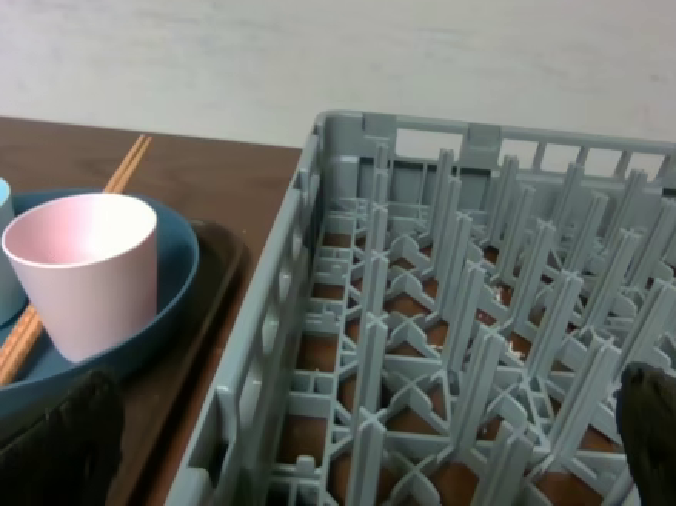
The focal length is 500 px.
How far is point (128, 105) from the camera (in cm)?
59.7
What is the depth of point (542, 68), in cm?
53.2
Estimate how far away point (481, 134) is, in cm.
41.7
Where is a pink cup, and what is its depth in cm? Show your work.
Location: (80, 249)
Edge pixels: (62, 198), (132, 334)
Span in the image = √((132 − 62)² + (334 − 198)²) = 153 px
Actual span ≈ 9.0 cm
Distance = focal length × actual span / span in the image = 500 × 9.0 / 153 = 29.4 cm
